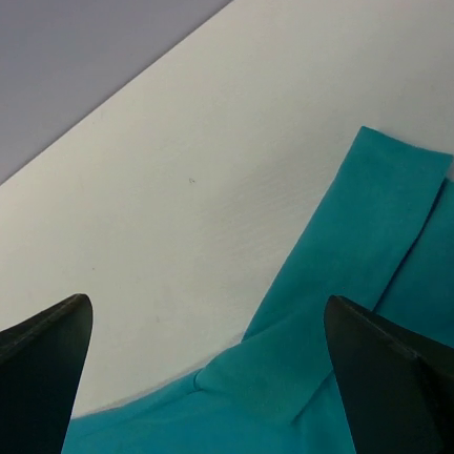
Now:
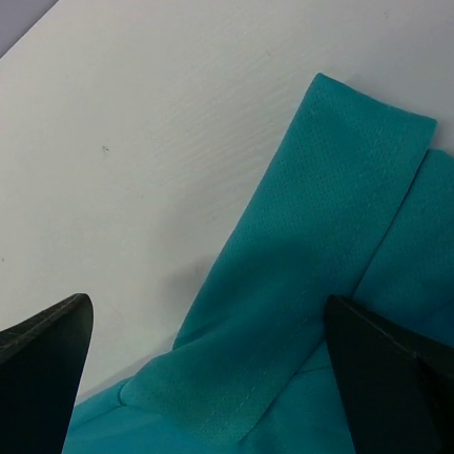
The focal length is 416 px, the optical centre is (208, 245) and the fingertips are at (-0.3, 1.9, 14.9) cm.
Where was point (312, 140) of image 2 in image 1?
[357, 174]
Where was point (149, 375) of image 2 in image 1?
[220, 363]
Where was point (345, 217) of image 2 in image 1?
[378, 235]
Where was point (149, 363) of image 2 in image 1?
[222, 353]
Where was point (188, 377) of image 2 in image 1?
[252, 364]
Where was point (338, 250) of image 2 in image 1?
[371, 264]
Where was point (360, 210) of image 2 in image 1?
[391, 230]
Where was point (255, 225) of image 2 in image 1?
[311, 242]
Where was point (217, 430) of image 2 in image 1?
[273, 410]
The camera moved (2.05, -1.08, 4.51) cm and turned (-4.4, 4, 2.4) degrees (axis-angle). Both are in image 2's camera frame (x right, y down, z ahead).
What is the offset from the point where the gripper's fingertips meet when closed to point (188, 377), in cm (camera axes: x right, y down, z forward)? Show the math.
In image 1: (252, 364)
Lens distortion: small
Without the rotation = (252, 364) rotated by (4.4, -4, -2.4) degrees = (226, 328)
Shift in y = 328 - 377 = -49 px
Pixels from centre = 328 - 245 = 83 px
Depth = (focal length * move down - pixels from centre * move ahead) / shift = (416 * (-1.08) - 83 * 4.51) / (-49) = (-449.28 - 374.33) / (-49) = -823.61 / (-49) = 16.8 cm
Right of the camera = (x - centre x) * depth / focal length = (188 - 208) * 16.8 / 416 = -0.8 cm
Down from the camera = (y - centre y) * depth / focal length = (377 - 245) * 16.8 / 416 = 5.3 cm
Offset = (right, down, depth) - fingertips = (-0.8, 5.3, 16.8) - (-0.3, 1.9, 14.9) = (-0.5, 3.4, 1.9) cm
Between the fingers? no
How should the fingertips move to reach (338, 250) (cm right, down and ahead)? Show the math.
In image 1: (371, 264)
Lens distortion: small
Without the rotation = (371, 264) rotated by (4.4, -4, -2.4) degrees = (338, 226)
Shift in y = 226 - 250 = -24 px
Pixels from centre = 226 - 245 = -19 px
Depth = (focal length * move down - pixels from centre * move ahead) / shift = (416 * (-1.08) - (-19) * 4.51) / (-24) = (-449.28 - (-85.69)) / (-24) = -363.59 / (-24) = 15.1 cm
Right of the camera = (x - centre x) * depth / focal length = (338 - 208) * 15.1 / 416 = 4.7 cm
Down from the camera = (y - centre y) * depth / focal length = (250 - 245) * 15.1 / 416 = 0.2 cm
Offset = (right, down, depth) - fingertips = (4.7, 0.2, 15.1) - (-0.3, 1.9, 14.9) = (5.0, -1.7, 0.2) cm
Between the fingers? no
